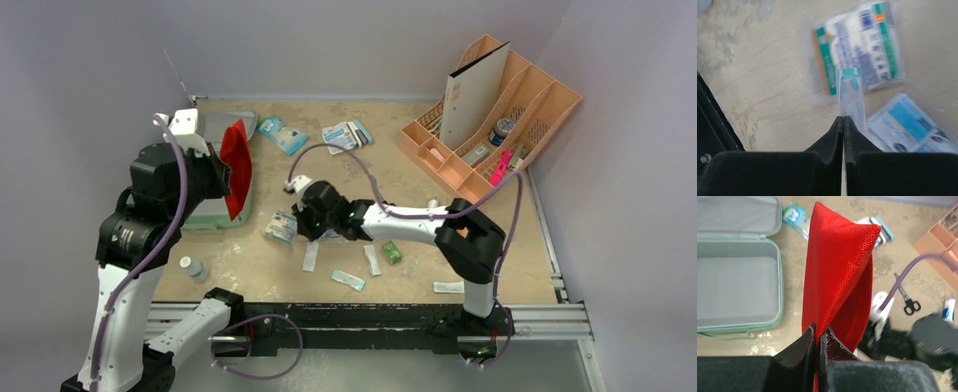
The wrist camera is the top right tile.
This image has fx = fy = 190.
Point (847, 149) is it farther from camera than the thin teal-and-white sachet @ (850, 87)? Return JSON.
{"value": false}
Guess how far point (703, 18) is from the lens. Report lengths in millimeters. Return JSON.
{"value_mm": 291}
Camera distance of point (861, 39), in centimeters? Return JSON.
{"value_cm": 19.2}
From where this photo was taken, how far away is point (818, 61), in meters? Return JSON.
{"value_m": 0.221}
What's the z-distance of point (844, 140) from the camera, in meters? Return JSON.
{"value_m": 0.095}
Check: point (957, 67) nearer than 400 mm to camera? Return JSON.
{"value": true}
